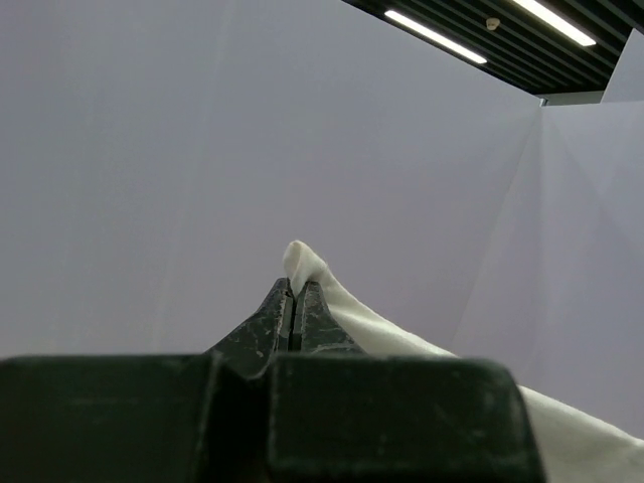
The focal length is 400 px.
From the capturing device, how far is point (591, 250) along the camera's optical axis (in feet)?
2.810

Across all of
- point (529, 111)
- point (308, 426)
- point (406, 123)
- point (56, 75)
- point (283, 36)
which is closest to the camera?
point (308, 426)

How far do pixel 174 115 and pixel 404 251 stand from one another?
2.037ft

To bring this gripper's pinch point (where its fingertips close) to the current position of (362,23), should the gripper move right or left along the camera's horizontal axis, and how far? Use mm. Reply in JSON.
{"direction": "right", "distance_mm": 105}

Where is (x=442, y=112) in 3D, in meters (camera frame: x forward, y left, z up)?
(0.939, -0.305, 0.318)

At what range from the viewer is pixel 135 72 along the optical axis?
0.690 m

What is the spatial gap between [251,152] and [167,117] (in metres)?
0.169

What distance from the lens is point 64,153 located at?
685 mm

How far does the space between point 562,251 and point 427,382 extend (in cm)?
104.8

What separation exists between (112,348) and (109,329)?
4.5cm

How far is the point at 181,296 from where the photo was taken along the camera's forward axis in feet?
2.756

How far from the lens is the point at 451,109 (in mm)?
944

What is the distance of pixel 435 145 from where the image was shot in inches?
37.68

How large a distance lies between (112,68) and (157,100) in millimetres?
85

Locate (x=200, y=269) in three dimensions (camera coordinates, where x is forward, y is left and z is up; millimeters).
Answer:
(838, 241, -51)

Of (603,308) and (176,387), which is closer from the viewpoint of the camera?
(176,387)

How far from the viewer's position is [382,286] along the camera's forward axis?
1.022 m

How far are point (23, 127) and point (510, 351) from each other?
44.68 inches

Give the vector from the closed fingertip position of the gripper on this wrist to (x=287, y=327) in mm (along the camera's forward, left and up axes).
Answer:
(-49, 2, -4)

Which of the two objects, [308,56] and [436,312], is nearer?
[308,56]

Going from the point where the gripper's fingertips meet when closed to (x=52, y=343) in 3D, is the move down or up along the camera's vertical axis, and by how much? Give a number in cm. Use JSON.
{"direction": "down", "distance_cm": 17.7}

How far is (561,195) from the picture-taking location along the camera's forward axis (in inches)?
36.92

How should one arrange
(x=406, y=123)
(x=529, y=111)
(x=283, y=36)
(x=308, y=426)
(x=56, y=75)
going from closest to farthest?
(x=308, y=426)
(x=56, y=75)
(x=283, y=36)
(x=406, y=123)
(x=529, y=111)

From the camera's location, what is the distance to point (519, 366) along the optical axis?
958mm

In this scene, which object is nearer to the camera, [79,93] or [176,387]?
[176,387]

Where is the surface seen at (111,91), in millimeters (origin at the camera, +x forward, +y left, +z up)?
(684, 355, 270)

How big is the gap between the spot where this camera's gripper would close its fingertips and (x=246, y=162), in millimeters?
696
